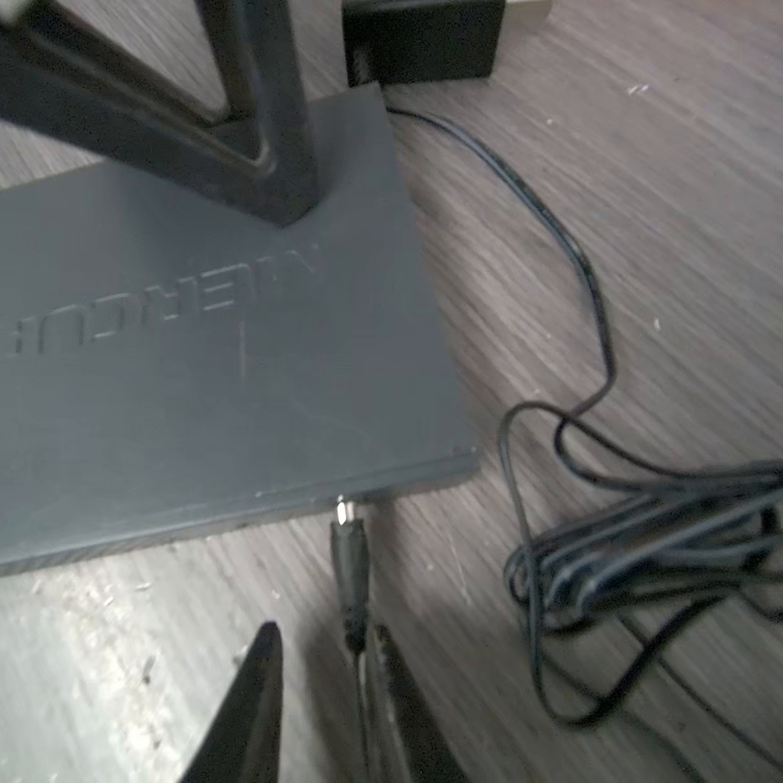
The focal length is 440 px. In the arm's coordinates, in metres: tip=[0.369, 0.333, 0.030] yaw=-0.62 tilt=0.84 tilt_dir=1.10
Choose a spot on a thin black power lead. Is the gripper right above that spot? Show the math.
Thin black power lead: at (685, 542)
Where the gripper would land: (331, 637)
Gap right in the image ≈ 0.078 m
Gap up in the image ≈ 0.019 m
Image right, in the arm's axes = (cos(yaw), sin(yaw)) = (cos(-0.62), sin(-0.62)) = (0.814, -0.581)
Image up, in the arm's axes = (-sin(yaw), cos(yaw)) = (0.581, 0.814)
Move = gap right · image right + gap up · image up = 0.078 · (0.814, -0.581) + 0.019 · (0.581, 0.814) = (0.075, -0.030) m
New position = tip + move = (0.369, 0.333) + (0.075, -0.030) = (0.444, 0.303) m
Distance to move = √(0.075² + (-0.030)²) = 0.081 m
Lined up (within 0.02 m)? 0.081 ≥ 0.02, so no
